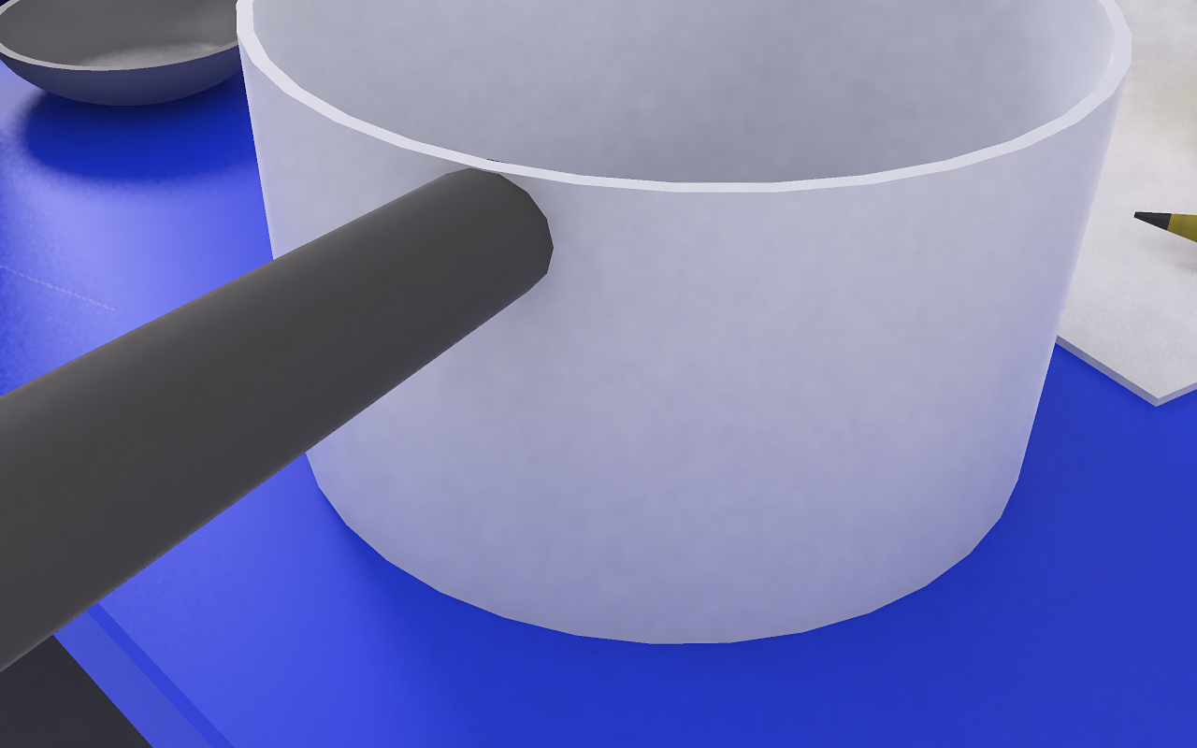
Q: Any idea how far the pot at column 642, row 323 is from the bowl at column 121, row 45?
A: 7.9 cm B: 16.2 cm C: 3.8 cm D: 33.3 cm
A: D: 33.3 cm
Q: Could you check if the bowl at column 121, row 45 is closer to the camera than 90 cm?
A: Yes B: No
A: A: Yes
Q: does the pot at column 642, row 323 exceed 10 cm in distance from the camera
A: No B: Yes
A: B: Yes
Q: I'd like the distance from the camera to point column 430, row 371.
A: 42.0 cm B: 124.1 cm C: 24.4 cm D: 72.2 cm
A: C: 24.4 cm
